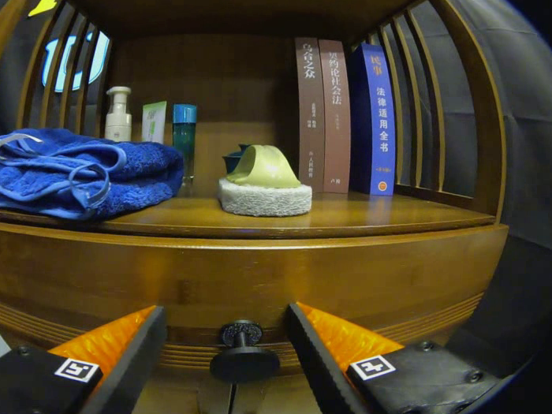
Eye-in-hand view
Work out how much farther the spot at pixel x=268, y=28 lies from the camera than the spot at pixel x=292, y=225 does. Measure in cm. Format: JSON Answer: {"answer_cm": 24.7}
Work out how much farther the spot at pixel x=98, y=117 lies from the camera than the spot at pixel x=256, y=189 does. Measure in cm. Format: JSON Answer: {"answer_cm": 19.1}
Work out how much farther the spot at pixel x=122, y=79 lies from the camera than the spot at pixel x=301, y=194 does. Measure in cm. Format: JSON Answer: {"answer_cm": 20.0}
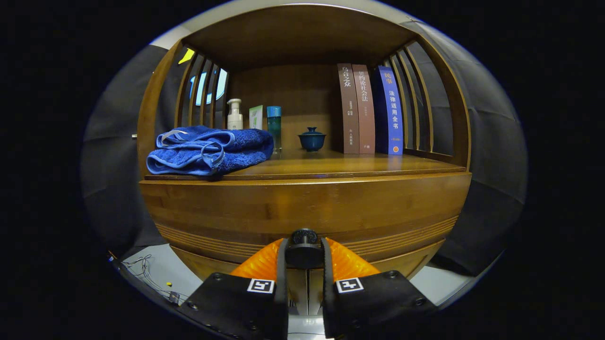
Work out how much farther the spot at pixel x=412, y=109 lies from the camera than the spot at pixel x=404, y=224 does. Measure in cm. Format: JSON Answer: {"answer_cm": 12.1}
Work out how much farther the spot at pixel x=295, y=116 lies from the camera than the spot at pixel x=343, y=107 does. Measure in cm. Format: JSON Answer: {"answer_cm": 14.9}
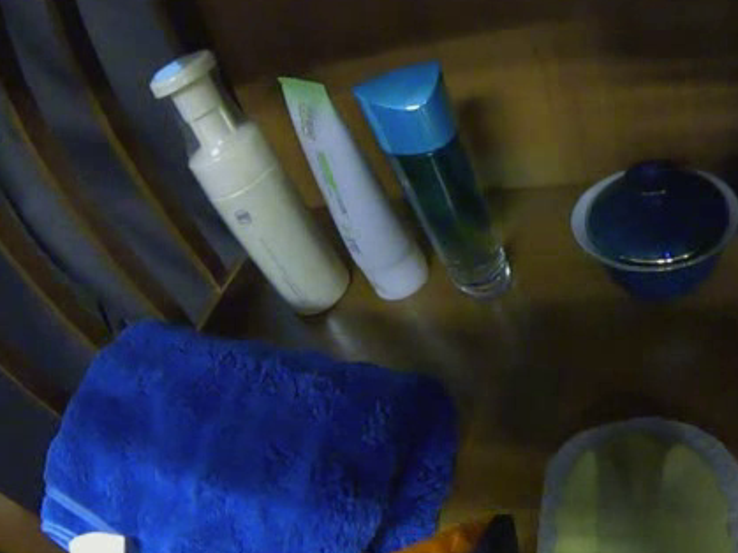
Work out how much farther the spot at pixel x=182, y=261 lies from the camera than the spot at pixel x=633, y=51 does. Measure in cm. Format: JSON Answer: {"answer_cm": 11.1}
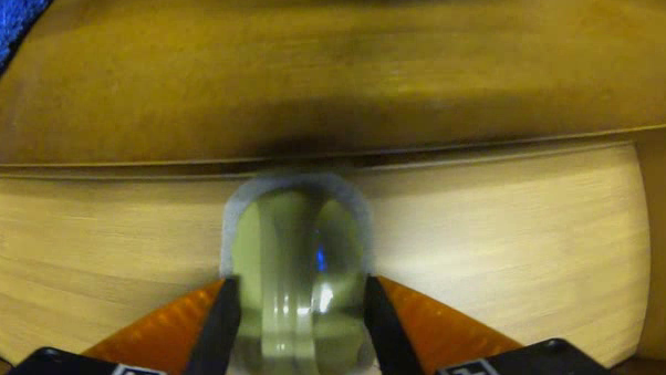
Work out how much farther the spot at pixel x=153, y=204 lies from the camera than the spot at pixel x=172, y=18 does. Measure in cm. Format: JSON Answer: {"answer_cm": 10.5}
